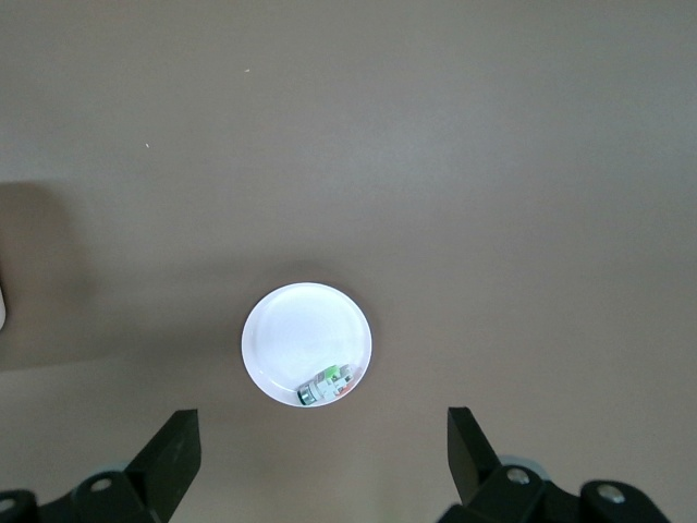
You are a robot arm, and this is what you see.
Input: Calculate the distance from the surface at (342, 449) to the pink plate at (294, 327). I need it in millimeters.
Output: 207mm
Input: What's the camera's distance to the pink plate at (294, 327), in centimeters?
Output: 60.5cm
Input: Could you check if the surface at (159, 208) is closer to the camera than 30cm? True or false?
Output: false
